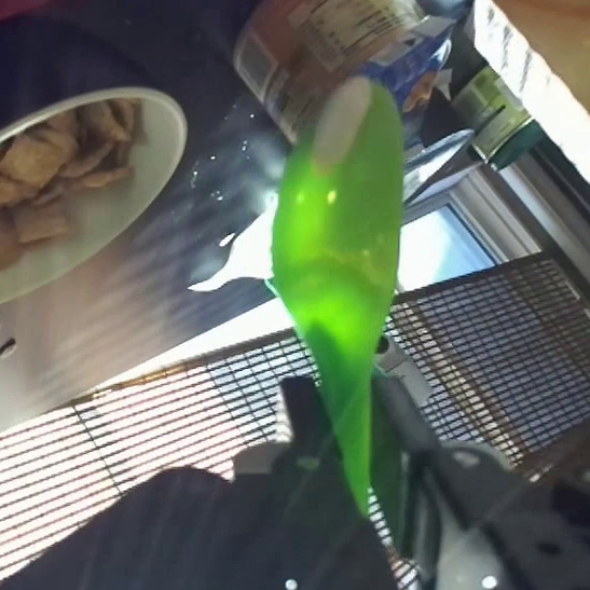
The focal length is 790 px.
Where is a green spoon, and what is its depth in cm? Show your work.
Position in the image: (339, 216)
Edge pixels: (273, 286), (391, 297)
Apparent span = sqrt((391 - 273)^2 + (297 - 286)^2) = 119 px
True span: about 2.5 cm
Depth = focal length * true span / apparent span = 790 * 2.5 / 119 = 16.6 cm
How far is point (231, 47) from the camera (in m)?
0.380
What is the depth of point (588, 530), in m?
0.114
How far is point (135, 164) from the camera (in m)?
0.293
